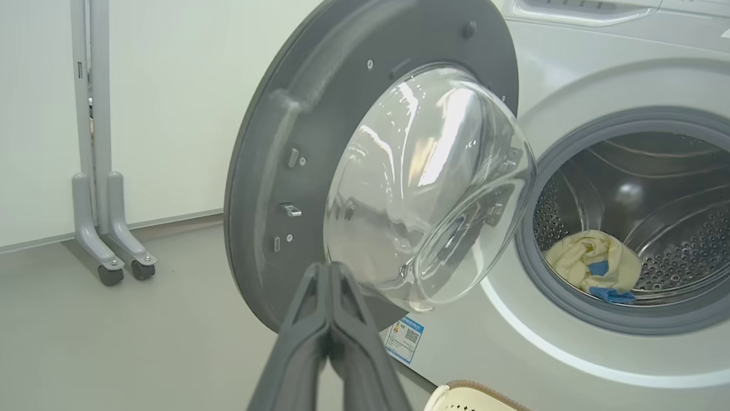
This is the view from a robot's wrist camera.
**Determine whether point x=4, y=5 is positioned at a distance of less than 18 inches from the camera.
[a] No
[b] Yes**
a

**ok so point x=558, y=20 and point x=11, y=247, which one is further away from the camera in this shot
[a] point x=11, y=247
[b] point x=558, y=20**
a

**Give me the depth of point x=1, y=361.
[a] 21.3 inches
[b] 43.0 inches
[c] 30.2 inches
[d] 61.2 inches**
a

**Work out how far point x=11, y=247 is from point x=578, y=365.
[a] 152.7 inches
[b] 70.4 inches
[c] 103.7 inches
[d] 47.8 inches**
d

